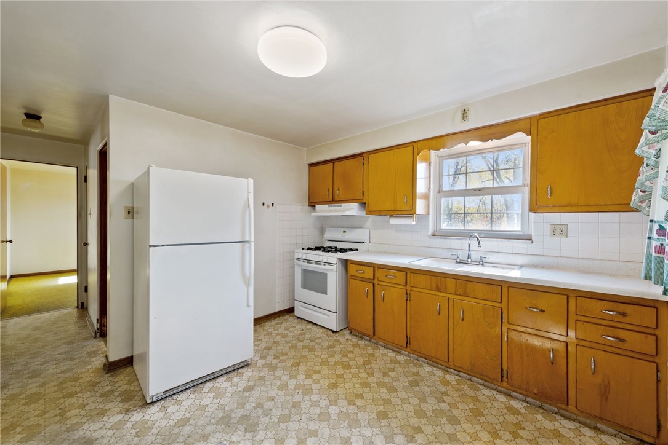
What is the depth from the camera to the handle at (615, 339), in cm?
155.1
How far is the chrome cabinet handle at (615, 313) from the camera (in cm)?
155.0
